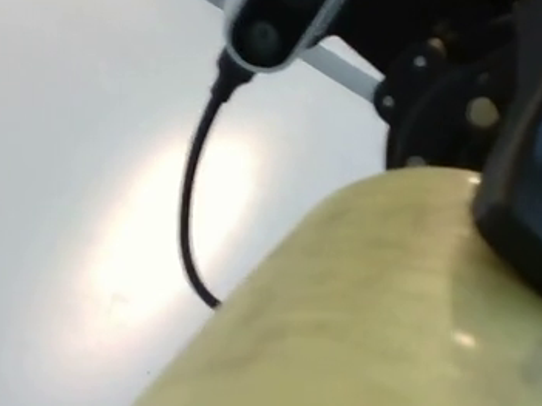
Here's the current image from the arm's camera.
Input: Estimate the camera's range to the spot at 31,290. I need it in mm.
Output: 483 mm
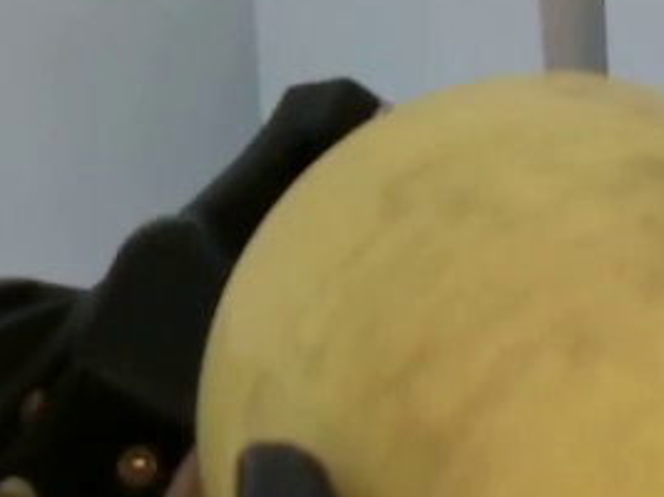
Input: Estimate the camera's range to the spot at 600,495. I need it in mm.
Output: 97 mm
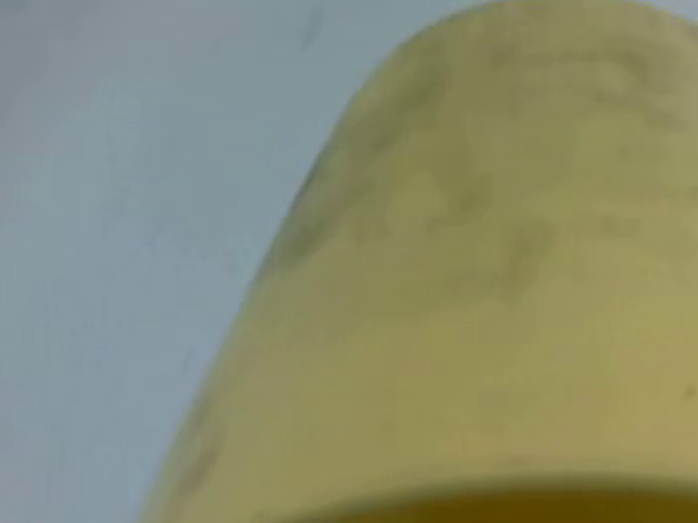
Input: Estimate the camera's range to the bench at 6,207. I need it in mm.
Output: 303 mm
